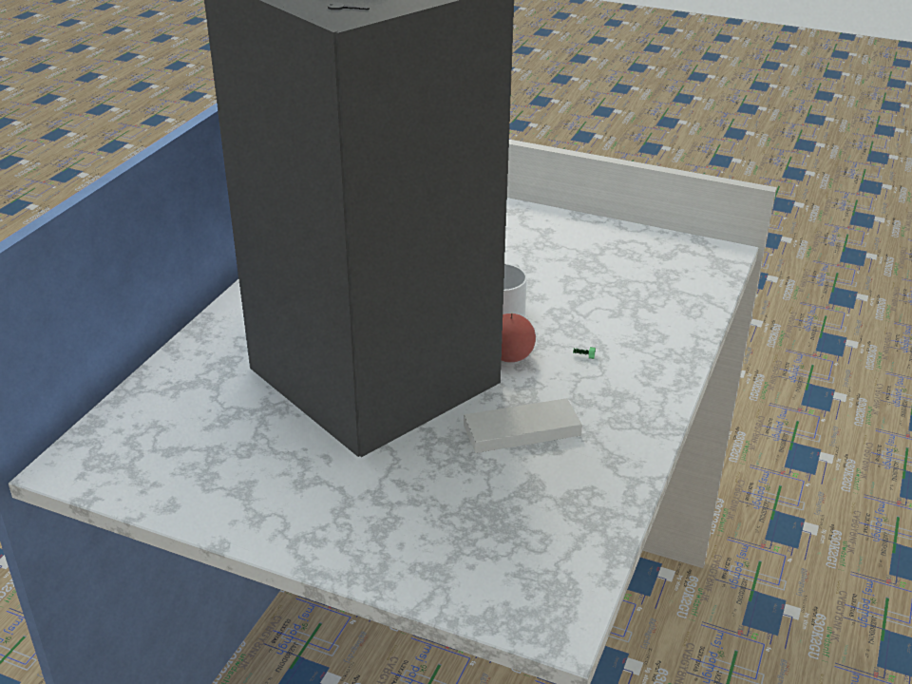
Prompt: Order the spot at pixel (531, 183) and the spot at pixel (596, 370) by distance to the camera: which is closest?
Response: the spot at pixel (596, 370)

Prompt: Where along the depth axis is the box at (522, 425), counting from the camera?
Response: 1.59 metres

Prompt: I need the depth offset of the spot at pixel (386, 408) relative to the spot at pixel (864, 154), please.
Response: -2.83 metres

